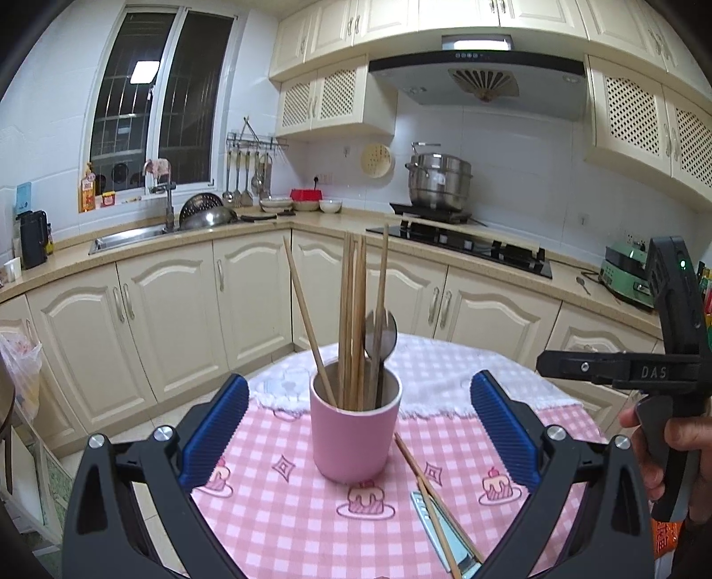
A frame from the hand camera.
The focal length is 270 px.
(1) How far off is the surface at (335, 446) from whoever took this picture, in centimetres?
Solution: 21.1 cm
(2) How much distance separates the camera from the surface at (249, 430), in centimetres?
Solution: 27.8 cm
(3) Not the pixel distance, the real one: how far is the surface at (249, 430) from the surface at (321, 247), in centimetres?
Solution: 102.1 cm
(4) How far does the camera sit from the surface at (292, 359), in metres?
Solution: 0.423 m
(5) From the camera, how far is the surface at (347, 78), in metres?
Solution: 1.142 m
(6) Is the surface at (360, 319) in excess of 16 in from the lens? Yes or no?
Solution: no
